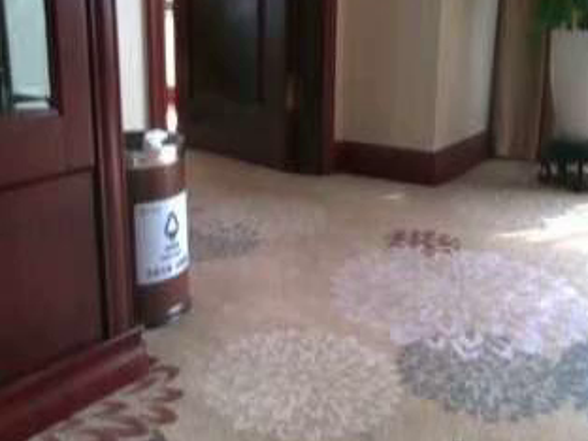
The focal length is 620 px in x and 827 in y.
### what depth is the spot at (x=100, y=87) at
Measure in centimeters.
89.9 centimeters

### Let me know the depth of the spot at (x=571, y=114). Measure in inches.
86.9 inches

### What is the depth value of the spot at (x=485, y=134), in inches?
105.0 inches

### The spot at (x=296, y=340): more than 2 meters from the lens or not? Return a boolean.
false

